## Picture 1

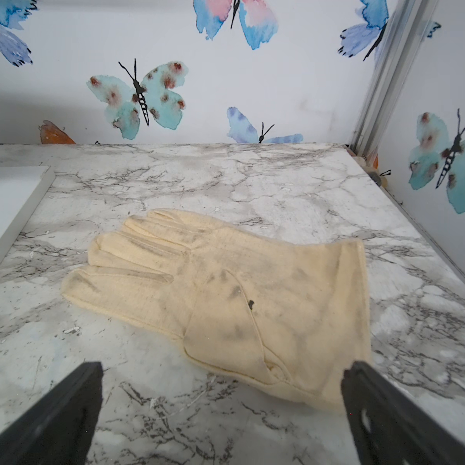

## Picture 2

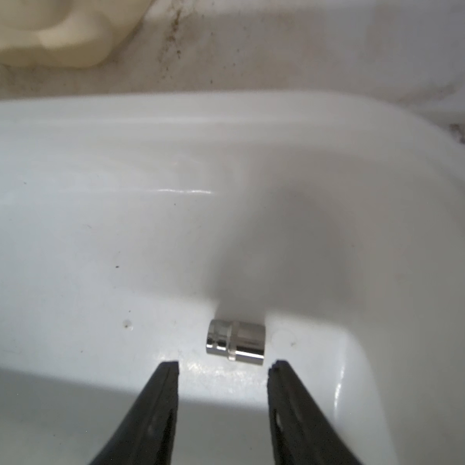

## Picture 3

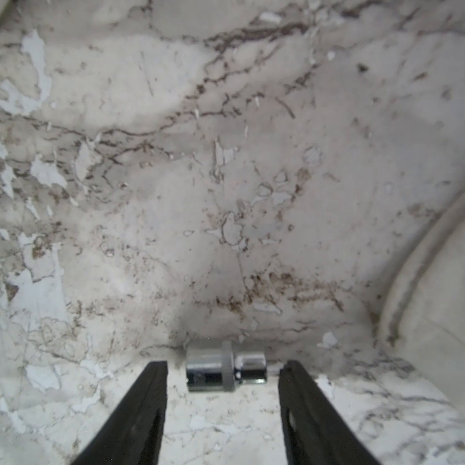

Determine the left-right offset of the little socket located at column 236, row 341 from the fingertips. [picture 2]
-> Right by 0.8 cm.
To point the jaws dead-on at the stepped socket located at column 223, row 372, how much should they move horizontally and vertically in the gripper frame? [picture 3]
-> Right by 0.2 cm, then up by 0.4 cm.
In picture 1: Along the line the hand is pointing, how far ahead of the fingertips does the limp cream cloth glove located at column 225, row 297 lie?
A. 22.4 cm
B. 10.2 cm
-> B. 10.2 cm
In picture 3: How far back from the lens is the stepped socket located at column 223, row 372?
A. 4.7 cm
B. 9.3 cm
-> B. 9.3 cm
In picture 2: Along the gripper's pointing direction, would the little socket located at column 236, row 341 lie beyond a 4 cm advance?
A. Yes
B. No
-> B. No
